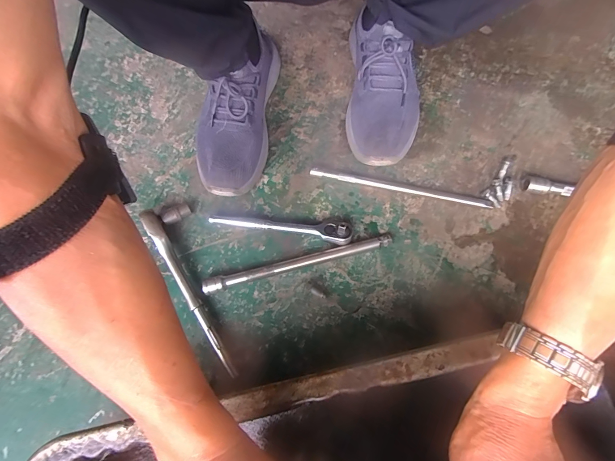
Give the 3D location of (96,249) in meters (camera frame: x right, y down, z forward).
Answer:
(-0.113, 0.010, 0.173)

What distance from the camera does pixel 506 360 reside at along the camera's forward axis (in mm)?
220

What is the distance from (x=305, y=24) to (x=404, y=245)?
41.1 centimetres

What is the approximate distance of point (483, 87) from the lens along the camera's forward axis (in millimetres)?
496

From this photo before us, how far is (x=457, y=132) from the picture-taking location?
1.569 feet

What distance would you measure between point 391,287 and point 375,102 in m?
0.248

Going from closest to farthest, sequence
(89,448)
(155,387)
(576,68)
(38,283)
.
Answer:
1. (38,283)
2. (155,387)
3. (89,448)
4. (576,68)

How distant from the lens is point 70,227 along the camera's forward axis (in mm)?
163

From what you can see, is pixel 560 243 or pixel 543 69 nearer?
pixel 560 243

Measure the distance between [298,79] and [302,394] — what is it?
0.452 meters

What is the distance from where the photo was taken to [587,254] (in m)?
0.194

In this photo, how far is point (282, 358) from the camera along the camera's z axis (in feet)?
1.304

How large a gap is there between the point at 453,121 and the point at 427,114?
3.9 cm

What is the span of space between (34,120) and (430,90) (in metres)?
0.498

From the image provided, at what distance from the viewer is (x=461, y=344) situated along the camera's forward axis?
0.990 ft

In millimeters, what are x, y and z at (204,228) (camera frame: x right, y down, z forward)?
(-144, -2, 451)

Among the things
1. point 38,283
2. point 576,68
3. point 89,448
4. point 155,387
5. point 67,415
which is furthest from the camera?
point 576,68

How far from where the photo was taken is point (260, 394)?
0.966 ft

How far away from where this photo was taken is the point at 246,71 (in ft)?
1.360

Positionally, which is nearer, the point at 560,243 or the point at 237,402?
the point at 560,243

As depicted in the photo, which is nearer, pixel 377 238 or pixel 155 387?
pixel 155 387

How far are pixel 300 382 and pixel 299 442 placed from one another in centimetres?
10.9

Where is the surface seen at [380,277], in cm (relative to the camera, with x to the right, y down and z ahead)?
(9.5, 6.1, 42.2)
